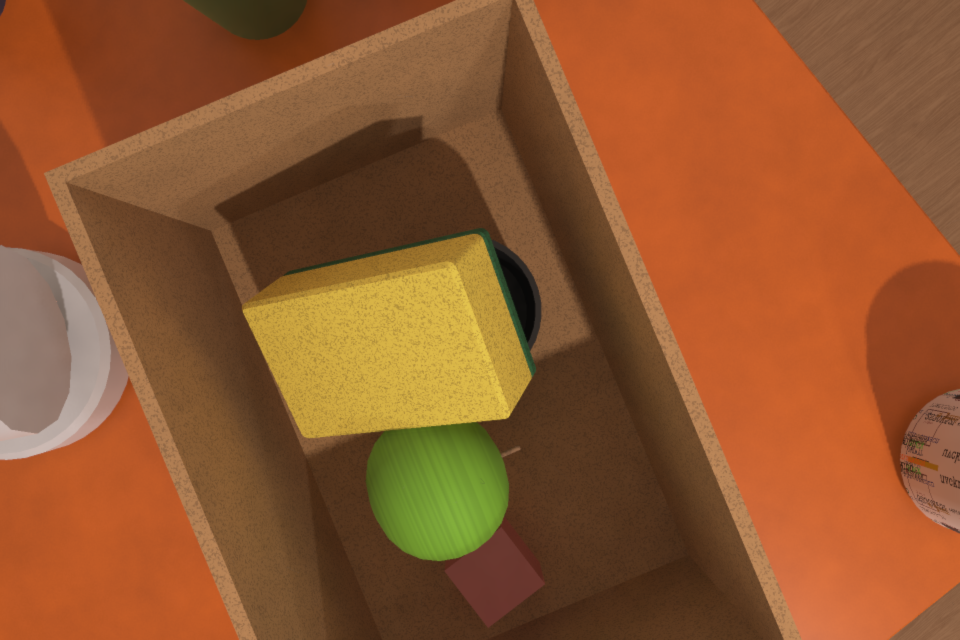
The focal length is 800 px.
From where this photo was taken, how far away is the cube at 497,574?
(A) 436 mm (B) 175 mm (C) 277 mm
A
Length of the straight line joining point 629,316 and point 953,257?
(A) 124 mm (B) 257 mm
B
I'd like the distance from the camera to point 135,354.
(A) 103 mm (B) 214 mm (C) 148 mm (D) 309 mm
D
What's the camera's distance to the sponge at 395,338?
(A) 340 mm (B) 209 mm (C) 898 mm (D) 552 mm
A
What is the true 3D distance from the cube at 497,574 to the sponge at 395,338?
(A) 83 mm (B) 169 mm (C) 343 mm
B
